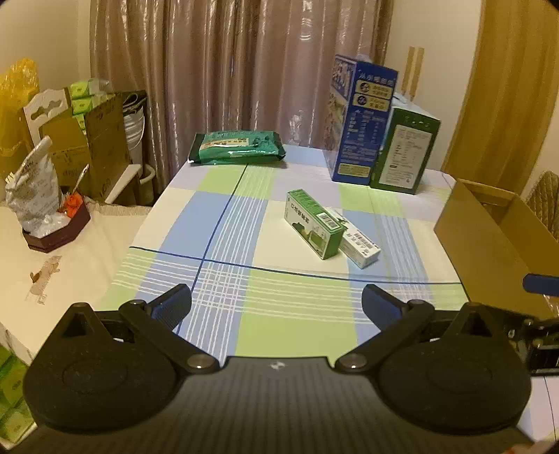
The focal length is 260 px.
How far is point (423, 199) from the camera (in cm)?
58.0
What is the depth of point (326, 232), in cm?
37.1
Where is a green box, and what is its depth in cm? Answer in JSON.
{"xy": [314, 224], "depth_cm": 39.0}
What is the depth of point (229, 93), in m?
1.323
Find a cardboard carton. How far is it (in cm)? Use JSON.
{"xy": [488, 241], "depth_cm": 31.4}
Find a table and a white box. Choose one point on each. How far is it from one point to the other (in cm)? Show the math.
Table: at (216, 224), depth ≈ 43.7 cm
White box: at (360, 241), depth ≈ 39.8 cm
Difference in the image plane ≈ 23.6 cm
Depth difference = 43.7 - 39.8 = 3.9 cm
Total distance = sqrt(difference in the image plane^2 + depth difference^2) = sqrt(23.6^2 + 3.9^2) = 23.9 cm
